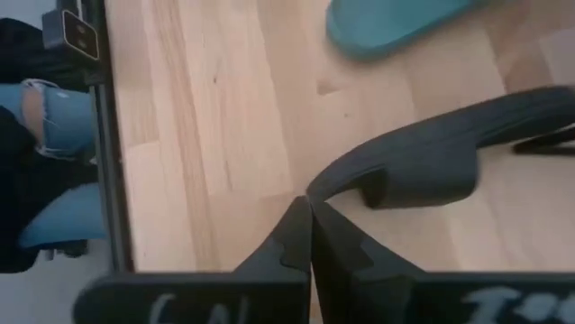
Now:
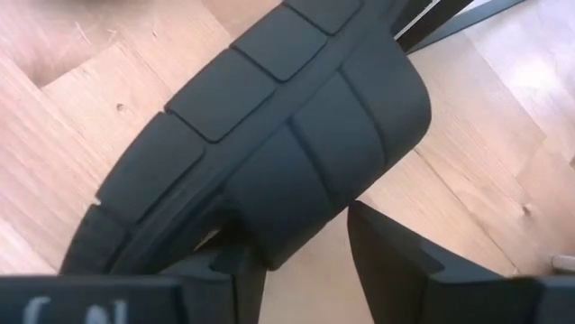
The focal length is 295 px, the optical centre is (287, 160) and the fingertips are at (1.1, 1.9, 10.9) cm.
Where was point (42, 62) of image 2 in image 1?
[325, 84]
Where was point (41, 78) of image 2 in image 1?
[321, 90]
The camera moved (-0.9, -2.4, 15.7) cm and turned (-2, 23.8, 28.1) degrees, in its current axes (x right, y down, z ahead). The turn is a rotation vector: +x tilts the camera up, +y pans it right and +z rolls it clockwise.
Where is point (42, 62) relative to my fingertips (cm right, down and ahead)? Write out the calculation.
Same point in image 1: (325, 84)
Lens distortion: small
Without the rotation = (325, 84) rotated by (2, -23.8, -28.1) degrees = (158, 90)
Shift in x = 158 - 42 = 116 px
Pixels from centre = 158 - 287 = -129 px
Depth = (focal length * move right - pixels from centre * move ahead) / shift = (295 * (-0.9) - (-129) * 15.7) / 116 = (-265.5 - (-2025.3)) / 116 = 1759.8 / 116 = 15.2 cm
Right of the camera ~ -12.8 cm
Down from the camera ~ -5.1 cm
Offset = (right, down, depth) - fingertips = (-12.8, -5.1, 15.2) - (1.1, 1.9, 10.9) = (-13.9, -7.0, 4.3) cm
If I closed now, would that point be between the fingertips? no
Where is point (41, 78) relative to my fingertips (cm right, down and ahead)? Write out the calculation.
Same point in image 1: (321, 90)
Lens distortion: small
Without the rotation = (321, 90) rotated by (2, -23.8, -28.1) degrees = (157, 97)
Shift in x = 157 - 41 = 116 px
Pixels from centre = 157 - 287 = -130 px
Depth = (focal length * move right - pixels from centre * move ahead) / shift = (295 * (-0.9) - (-130) * 15.7) / 116 = (-265.5 - (-2041)) / 116 = 1775.5 / 116 = 15.3 cm
Right of the camera = (x - centre x) * depth / focal length = (41 - 287) * 15.3 / 295 = -12.8 cm
Down from the camera = (y - centre y) * depth / focal length = (78 - 160) * 15.3 / 295 = -4.3 cm
Offset = (right, down, depth) - fingertips = (-12.8, -4.3, 15.3) - (1.1, 1.9, 10.9) = (-13.9, -6.2, 4.4) cm
If I closed now, would that point be between the fingertips? no
